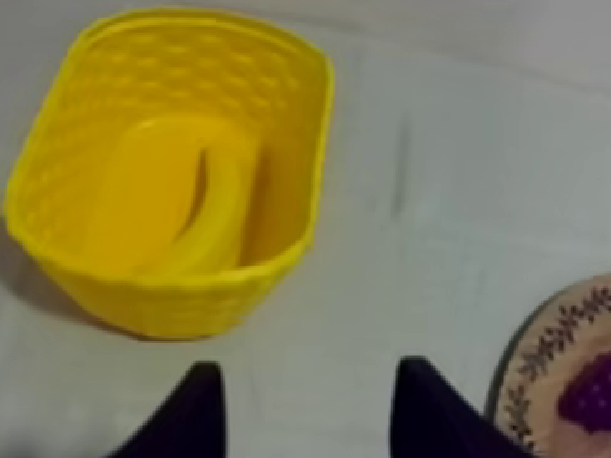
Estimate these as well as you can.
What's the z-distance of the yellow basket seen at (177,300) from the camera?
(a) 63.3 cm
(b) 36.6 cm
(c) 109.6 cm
(b)
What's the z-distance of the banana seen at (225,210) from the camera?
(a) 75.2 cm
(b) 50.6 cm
(b)
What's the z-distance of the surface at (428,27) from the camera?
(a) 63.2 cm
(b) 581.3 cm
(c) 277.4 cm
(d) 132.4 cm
(a)
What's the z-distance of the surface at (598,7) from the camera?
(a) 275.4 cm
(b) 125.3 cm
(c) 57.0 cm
(c)
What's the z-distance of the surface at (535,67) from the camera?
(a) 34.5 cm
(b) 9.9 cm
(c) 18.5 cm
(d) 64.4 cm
(d)
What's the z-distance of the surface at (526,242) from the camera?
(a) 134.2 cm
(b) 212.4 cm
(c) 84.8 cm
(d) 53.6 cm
(d)
